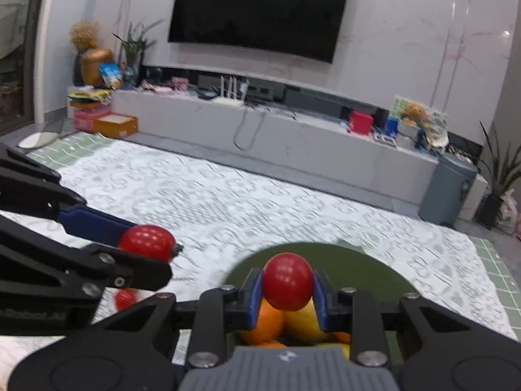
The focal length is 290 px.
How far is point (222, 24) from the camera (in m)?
1.642
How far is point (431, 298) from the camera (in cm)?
37.2
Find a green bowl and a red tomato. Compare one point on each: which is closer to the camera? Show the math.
Green bowl: pixel (347, 267), depth ≈ 30.0 cm
Red tomato: pixel (287, 285), depth ≈ 13.2 cm
Comparison: 13.2 < 30.0
Answer: red tomato
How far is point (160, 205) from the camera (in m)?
0.449
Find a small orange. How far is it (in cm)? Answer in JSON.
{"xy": [270, 323], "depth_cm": 23.9}
